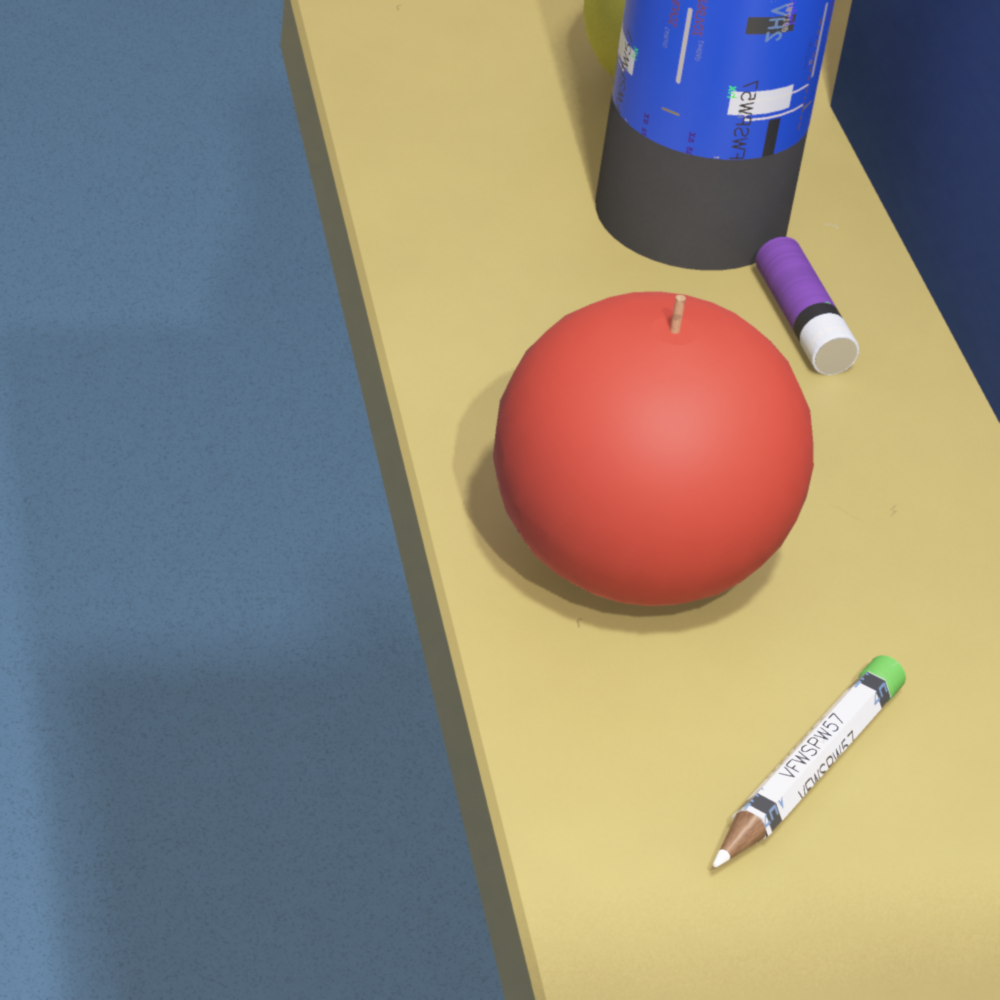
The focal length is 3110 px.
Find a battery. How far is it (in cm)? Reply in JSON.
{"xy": [807, 306], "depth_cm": 90.2}
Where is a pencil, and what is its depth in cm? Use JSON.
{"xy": [812, 756], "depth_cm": 76.1}
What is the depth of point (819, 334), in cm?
89.3
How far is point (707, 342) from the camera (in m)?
0.78
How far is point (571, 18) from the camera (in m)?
1.04
